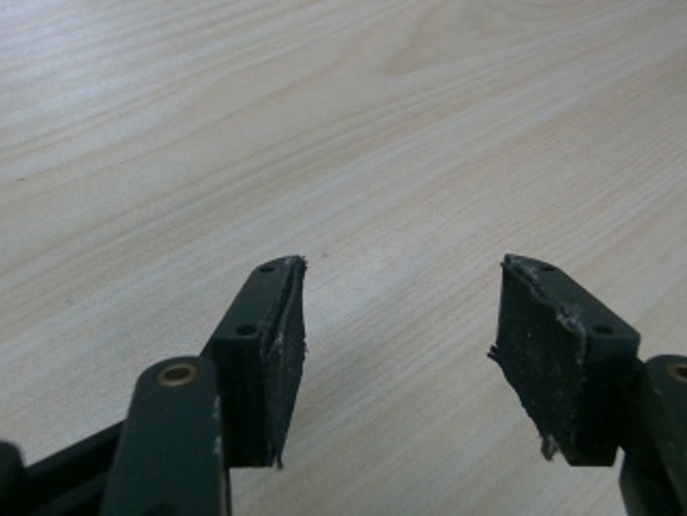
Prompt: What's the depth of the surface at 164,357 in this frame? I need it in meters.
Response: 0.124 meters

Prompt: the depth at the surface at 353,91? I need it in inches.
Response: 7.1 inches

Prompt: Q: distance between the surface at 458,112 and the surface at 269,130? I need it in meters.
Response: 0.075 meters

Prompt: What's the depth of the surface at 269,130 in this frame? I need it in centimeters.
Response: 16.5 centimeters

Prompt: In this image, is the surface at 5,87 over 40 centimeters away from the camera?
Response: no

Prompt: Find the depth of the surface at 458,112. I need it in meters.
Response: 0.182 meters

